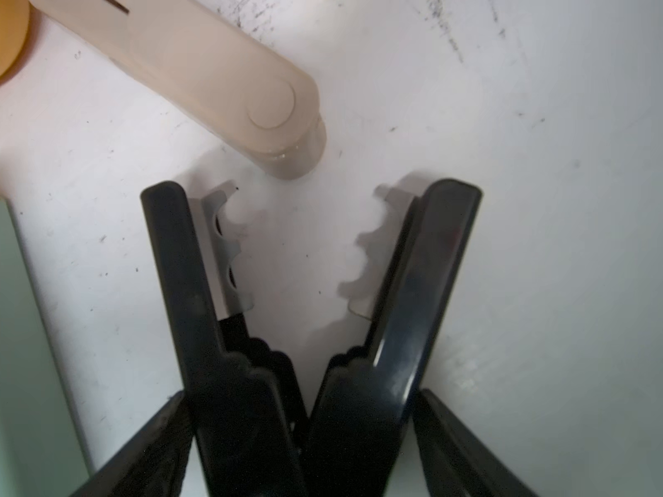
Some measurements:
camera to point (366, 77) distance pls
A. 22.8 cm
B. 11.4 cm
B.

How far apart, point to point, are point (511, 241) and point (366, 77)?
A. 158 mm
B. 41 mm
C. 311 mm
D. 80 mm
D.

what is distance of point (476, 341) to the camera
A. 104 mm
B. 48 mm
A.

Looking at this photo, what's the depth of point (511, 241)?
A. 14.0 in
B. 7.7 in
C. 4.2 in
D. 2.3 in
C.

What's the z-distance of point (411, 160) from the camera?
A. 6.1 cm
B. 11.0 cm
B.

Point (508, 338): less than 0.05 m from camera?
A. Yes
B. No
B.

